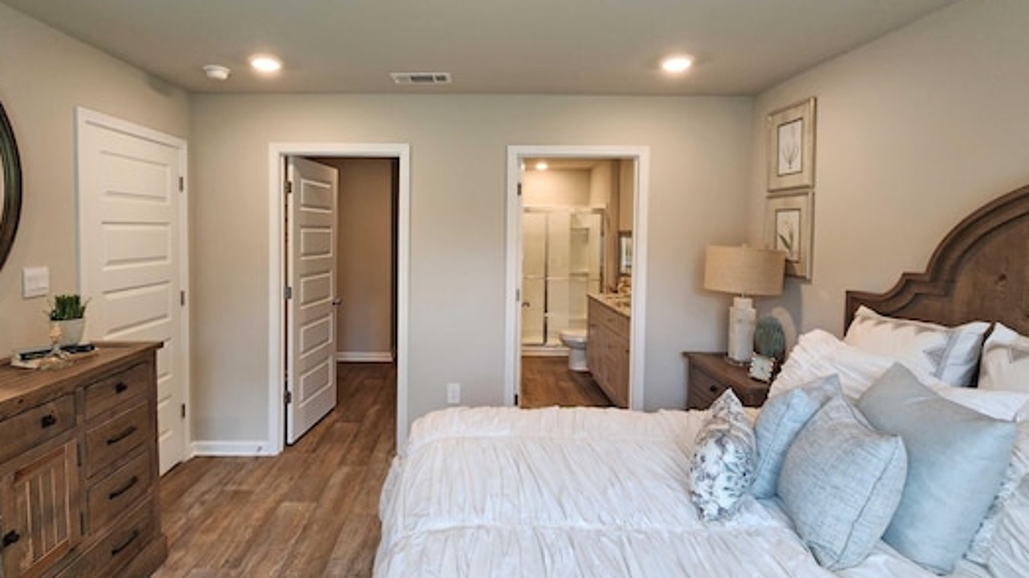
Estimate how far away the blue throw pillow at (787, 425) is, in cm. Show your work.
Endpoints: (835, 374), (754, 497)
Actual size ~ 42.6 cm
Size in pixels = sqrt((835 - 754)**2 + (497 - 374)**2) = 147 px
Focal length ~ 650 px
Distance = focal length * actual size / size in pixels = 650 * 42.6 / 147 = 188.4 cm
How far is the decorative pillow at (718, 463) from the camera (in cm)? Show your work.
Endpoints: (731, 389), (713, 521)
Actual size ~ 35.2 cm
Size in pixels = sqrt((731 - 713)**2 + (521 - 389)**2) = 133 px
Distance = focal length * actual size / size in pixels = 650 * 35.2 / 133 = 172.0 cm
